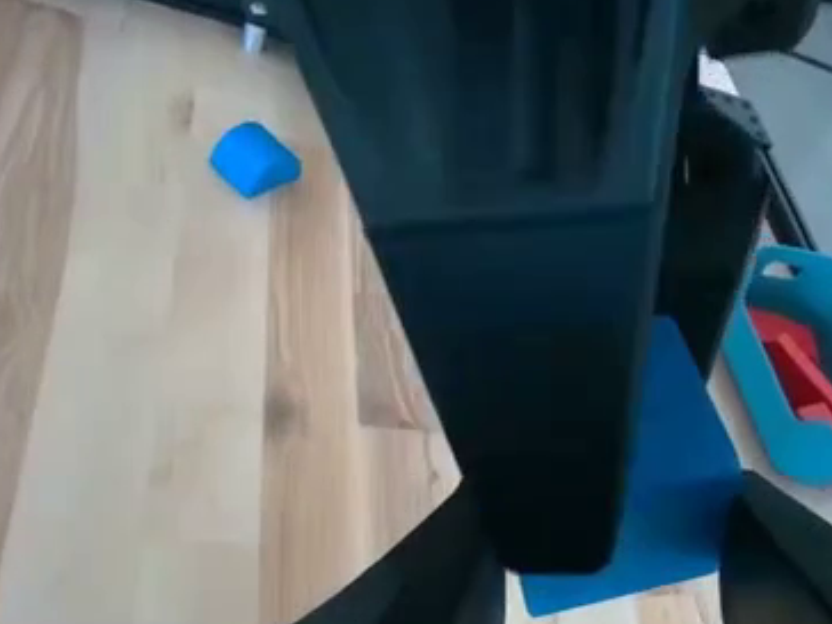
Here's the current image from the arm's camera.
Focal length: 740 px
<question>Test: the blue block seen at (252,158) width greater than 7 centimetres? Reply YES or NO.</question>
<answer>NO</answer>
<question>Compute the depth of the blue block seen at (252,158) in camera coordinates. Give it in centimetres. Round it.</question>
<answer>39 centimetres</answer>
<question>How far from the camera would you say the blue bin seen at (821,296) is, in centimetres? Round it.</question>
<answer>55 centimetres</answer>
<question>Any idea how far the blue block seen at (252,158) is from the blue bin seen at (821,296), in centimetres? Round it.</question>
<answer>40 centimetres</answer>
